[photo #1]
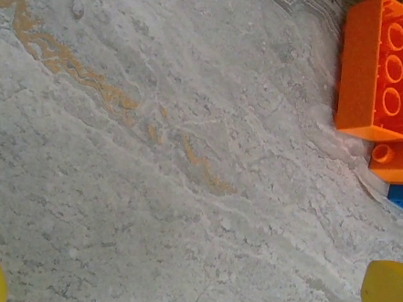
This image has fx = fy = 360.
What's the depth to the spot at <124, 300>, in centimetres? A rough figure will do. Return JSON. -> {"estimate_cm": 13}
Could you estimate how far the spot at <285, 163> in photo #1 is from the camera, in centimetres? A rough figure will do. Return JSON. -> {"estimate_cm": 17}
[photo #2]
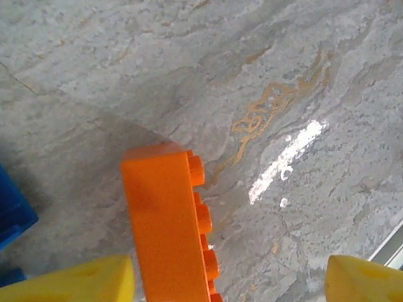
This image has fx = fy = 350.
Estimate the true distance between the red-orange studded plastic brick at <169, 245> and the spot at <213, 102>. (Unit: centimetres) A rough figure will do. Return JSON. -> {"estimate_cm": 6}
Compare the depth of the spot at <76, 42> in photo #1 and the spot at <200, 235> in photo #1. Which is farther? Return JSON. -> {"estimate": "spot at <200, 235> in photo #1"}
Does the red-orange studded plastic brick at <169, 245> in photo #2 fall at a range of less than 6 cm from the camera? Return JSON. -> {"estimate": false}
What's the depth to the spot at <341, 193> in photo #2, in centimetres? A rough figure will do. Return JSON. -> {"estimate_cm": 15}
